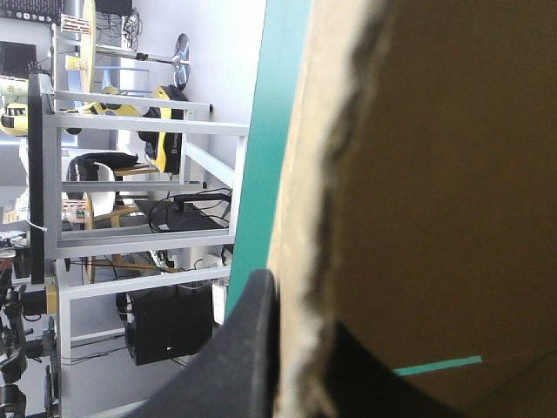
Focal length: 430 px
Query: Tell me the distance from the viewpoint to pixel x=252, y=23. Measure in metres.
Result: 2.293
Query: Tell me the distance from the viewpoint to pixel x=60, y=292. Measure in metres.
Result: 1.796
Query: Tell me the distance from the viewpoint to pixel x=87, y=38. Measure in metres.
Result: 3.100
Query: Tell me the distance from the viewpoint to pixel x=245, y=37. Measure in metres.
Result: 2.369
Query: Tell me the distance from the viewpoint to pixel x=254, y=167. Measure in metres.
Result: 0.535
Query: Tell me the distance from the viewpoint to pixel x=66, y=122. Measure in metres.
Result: 1.666
